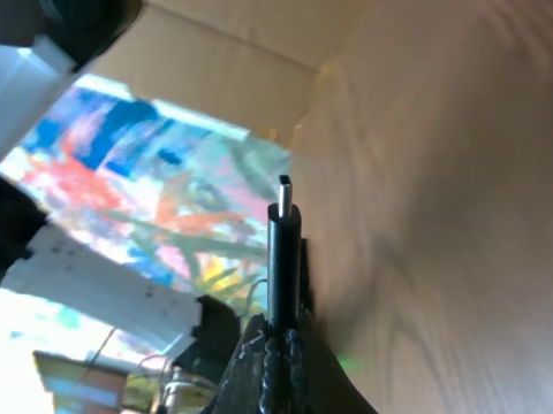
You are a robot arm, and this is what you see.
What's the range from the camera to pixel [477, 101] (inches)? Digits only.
13.1
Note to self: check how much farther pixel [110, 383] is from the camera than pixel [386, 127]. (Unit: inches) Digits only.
49.6
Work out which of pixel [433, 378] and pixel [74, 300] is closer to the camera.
pixel [433, 378]
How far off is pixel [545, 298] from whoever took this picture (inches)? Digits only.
8.9
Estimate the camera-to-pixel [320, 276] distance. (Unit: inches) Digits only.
21.0
